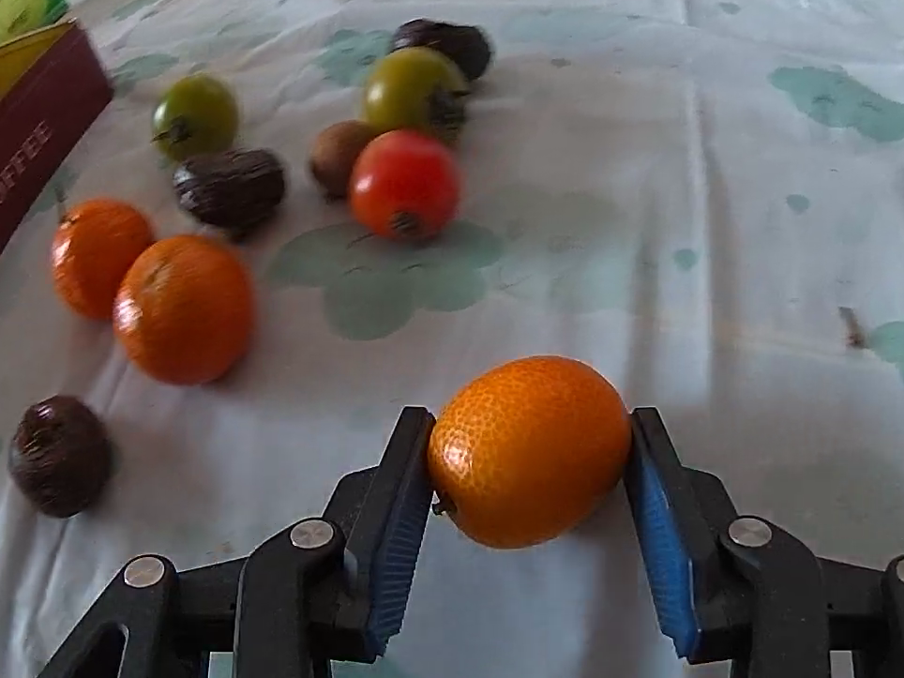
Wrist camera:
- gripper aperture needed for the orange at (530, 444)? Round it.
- 4 centimetres
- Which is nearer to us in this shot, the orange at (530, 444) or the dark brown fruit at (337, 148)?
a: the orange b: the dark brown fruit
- a: the orange
